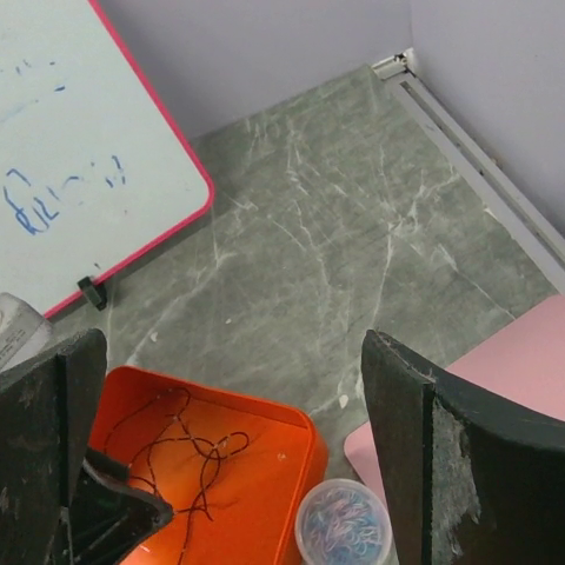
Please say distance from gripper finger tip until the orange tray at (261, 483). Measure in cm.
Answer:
The orange tray at (261, 483) is 28.1 cm away.
